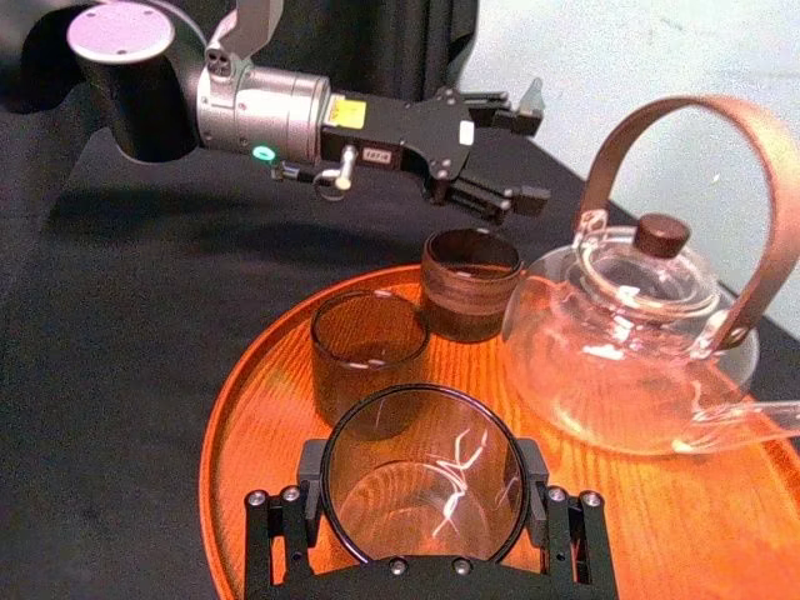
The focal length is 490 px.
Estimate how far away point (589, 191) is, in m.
0.30
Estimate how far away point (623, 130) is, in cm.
26.9
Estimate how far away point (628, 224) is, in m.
0.54
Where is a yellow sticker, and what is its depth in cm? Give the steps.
Position in the image: (346, 113)
Opposite edges: (329, 109), (363, 116)
Size in the image = √((363 - 329)² + (116 - 109)²) = 35 px
Physical size ≈ 2.2 cm
Distance from the camera = focal length × physical size / size in the image = 490 × 2.2 / 35 = 30.8 cm
